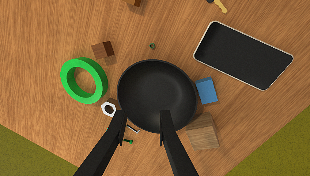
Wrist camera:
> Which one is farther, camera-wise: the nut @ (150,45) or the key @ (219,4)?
The nut
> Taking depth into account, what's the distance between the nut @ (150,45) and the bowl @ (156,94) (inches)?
About 4.1 inches
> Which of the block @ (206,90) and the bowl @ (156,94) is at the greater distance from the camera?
The bowl
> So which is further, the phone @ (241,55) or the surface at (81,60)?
The surface at (81,60)
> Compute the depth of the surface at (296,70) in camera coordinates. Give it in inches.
About 9.4 inches
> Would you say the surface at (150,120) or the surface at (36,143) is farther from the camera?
The surface at (36,143)
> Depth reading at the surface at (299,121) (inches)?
About 40.2 inches
